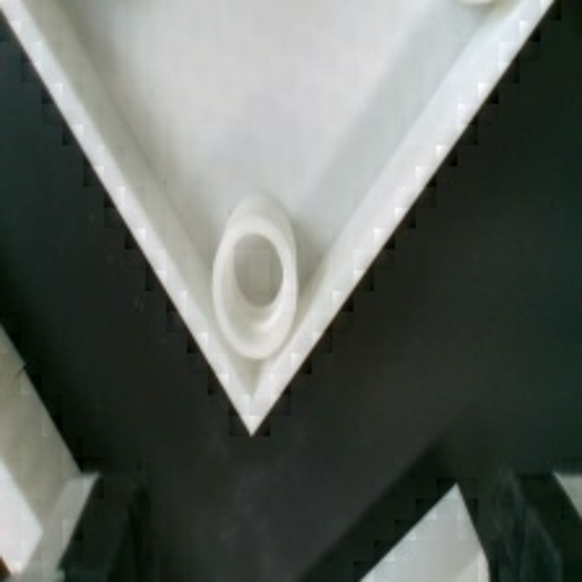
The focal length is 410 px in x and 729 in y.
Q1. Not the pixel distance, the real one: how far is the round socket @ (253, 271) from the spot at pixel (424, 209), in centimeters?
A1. Approximately 7.6 cm

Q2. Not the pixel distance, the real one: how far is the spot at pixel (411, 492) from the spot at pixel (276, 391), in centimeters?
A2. Approximately 8.3 cm

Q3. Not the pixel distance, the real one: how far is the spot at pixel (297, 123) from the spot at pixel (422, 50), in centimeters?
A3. Approximately 5.2 cm

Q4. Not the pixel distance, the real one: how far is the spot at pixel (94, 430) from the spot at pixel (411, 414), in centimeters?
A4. Approximately 14.9 cm

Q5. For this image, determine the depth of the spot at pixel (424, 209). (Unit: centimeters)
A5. Approximately 17.8 cm

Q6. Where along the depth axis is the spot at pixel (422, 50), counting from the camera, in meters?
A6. Approximately 0.165 m

